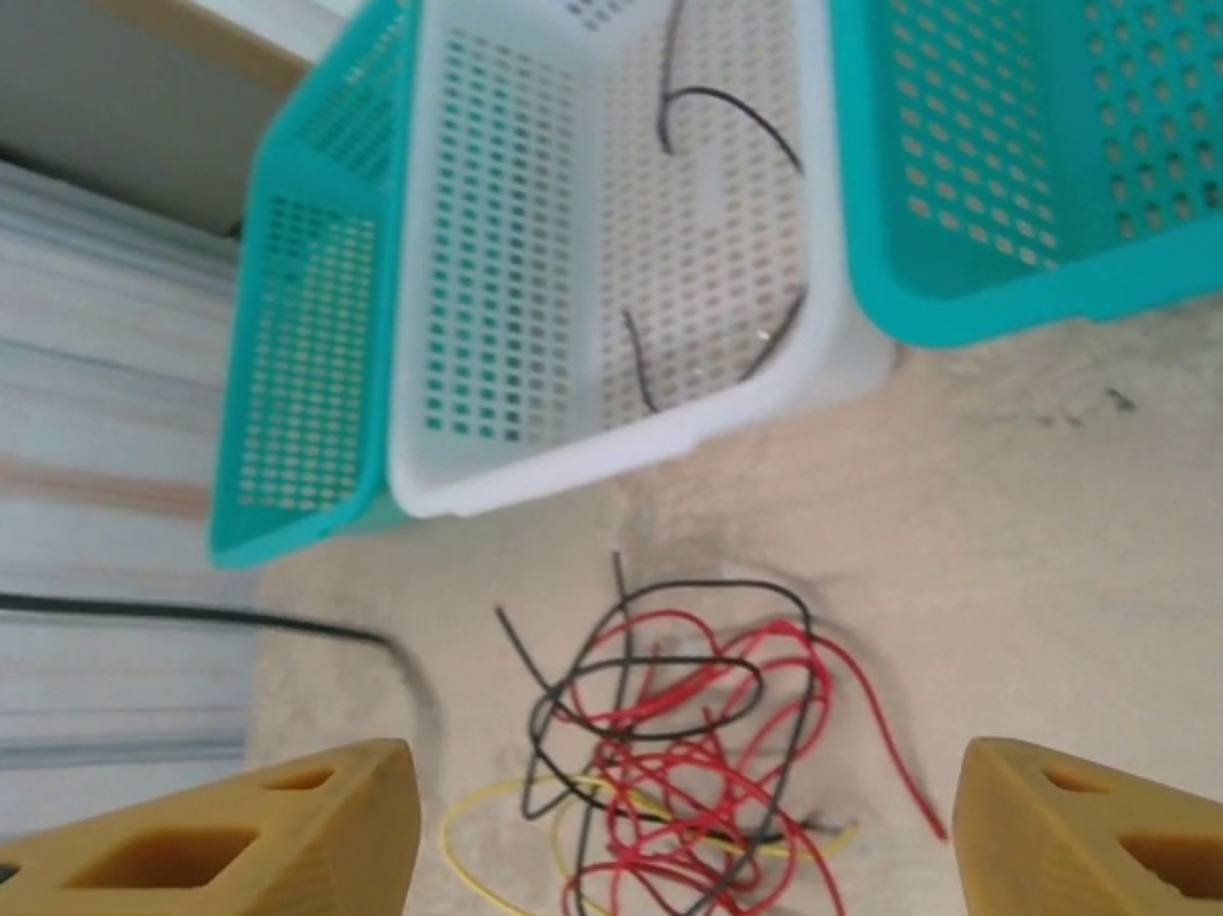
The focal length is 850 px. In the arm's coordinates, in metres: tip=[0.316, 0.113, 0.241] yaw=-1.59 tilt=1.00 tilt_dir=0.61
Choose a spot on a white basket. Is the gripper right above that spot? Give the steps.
White basket: at (554, 222)
Going straight down, the gripper lands at: (1200, 739)
Error right in the image ~ -0.287 m
Error up in the image ~ 0.285 m
Image right, in the arm's axes = (cos(yaw), sin(yaw)) = (cos(-1.59), sin(-1.59)) = (-0.019, -1.000)
Image up, in the arm's axes = (-sin(yaw), cos(yaw)) = (1.000, -0.019)
Move = error right * image right + error up * image up = -0.287 * (-0.019, -1.000) + 0.285 * (1.000, -0.019) = (0.290, 0.282) m
New position = tip + move = (0.316, 0.113) + (0.290, 0.282) = (0.606, 0.395) m
Length of the move = sqrt(0.290**2 + 0.282**2) = 0.405 m
Lined up (within 0.02 m)? 0.405 >= 0.02, so no
